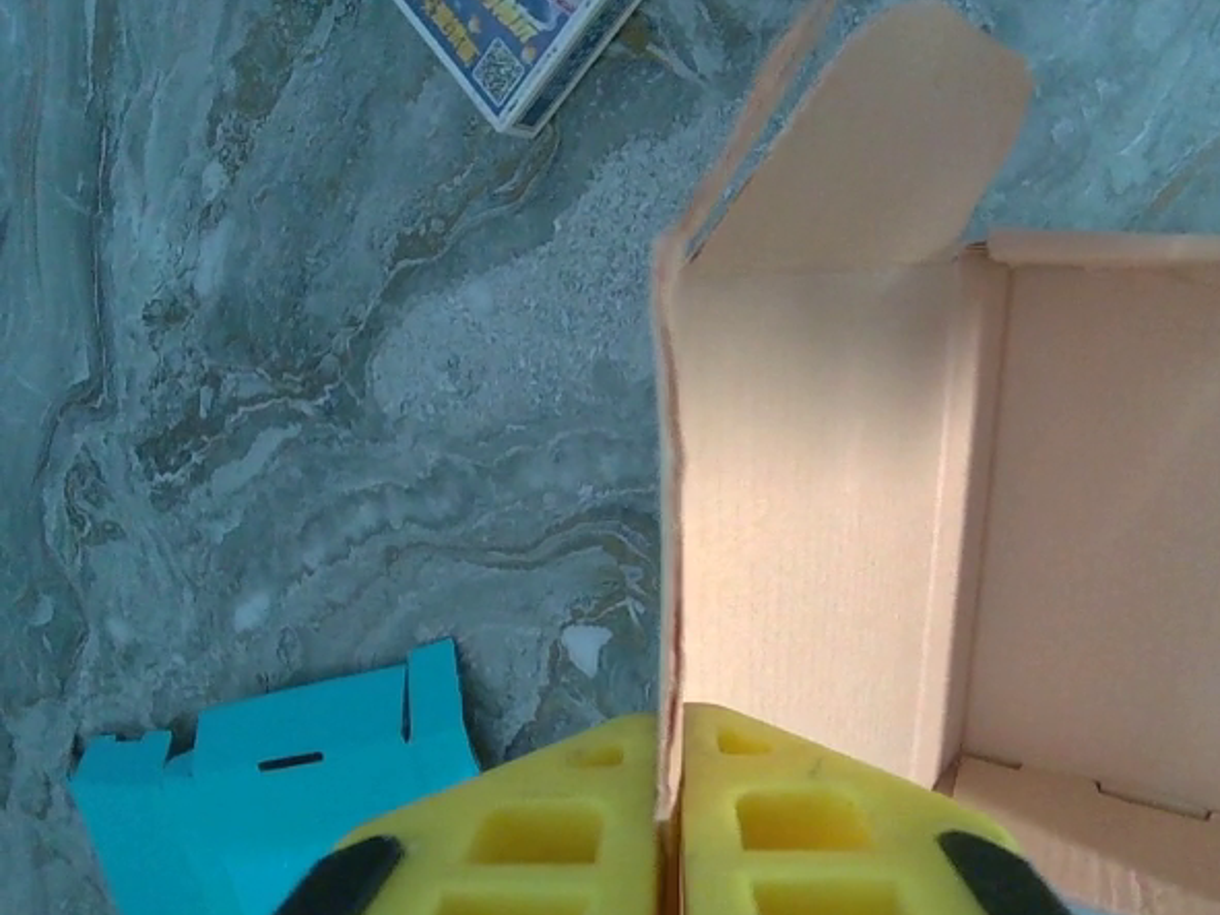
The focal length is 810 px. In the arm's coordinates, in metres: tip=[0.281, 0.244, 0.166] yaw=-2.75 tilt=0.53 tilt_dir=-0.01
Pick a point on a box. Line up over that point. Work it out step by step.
Box: at (517, 21)
Where the gripper would land: (814, 588)
Gap right in the picture ≈ -0.115 m
Gap up in the picture ≈ 0.120 m
Picture right, in the arm's axes = (cos(yaw), sin(yaw)) = (cos(-2.75), sin(-2.75)) = (-0.924, -0.382)
Picture up, in the arm's axes = (-sin(yaw), cos(yaw)) = (0.382, -0.924)
Move = gap right × picture right + gap up × picture up = -0.115 × (-0.924, -0.382) + 0.120 × (0.382, -0.924) = (0.152, -0.067) m
Target = tip + move = (0.281, 0.244) + (0.152, -0.067) = (0.433, 0.177) m
Distance to move = √(0.152² + (-0.067)²) = 0.166 m
Lined up before moving (within 0.02 m)? 0.166 ≥ 0.02, so no
